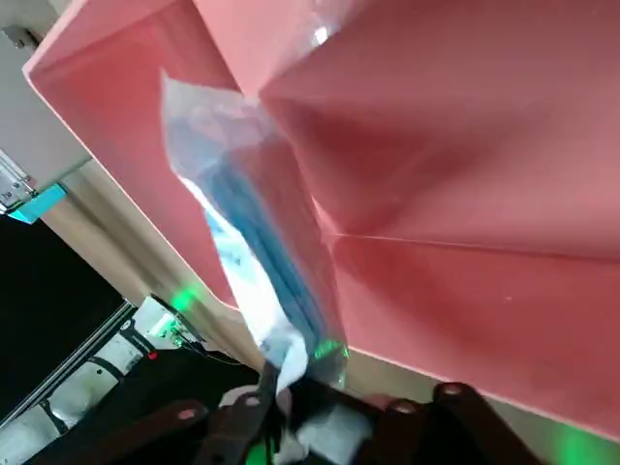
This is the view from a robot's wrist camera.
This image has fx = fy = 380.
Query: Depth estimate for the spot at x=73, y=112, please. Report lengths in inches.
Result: about 10.4 in
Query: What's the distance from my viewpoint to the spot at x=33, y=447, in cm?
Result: about 100.8 cm
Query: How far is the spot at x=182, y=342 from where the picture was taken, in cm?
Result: about 120.2 cm
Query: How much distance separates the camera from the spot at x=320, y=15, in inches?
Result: about 8.0 in
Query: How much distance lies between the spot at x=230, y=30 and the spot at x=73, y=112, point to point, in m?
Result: about 0.126 m
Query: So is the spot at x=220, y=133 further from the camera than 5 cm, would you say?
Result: yes
